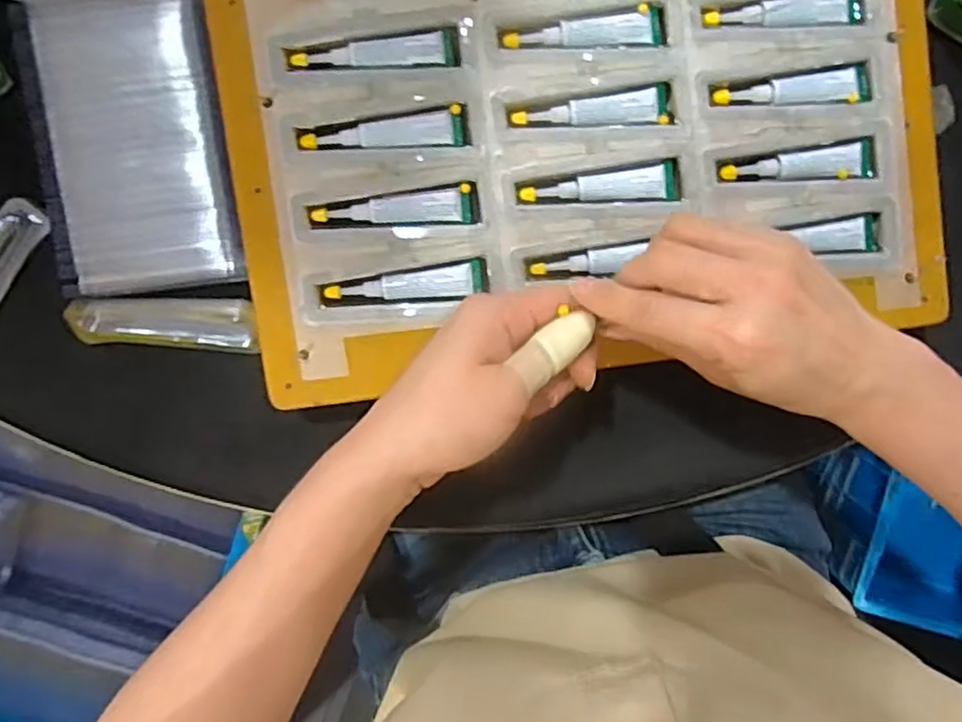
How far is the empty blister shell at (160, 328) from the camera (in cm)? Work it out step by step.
Endpoints: (65, 321), (255, 326)
Physical size: about 10.9 cm
Size in pixels = sqrt((255 - 65)^2 + (326 - 321)^2) = 190 px
Focal length: about 670 px
Depth = focal length * physical size / size in pixels = 670 * 10.9 / 190 = 38.4 cm
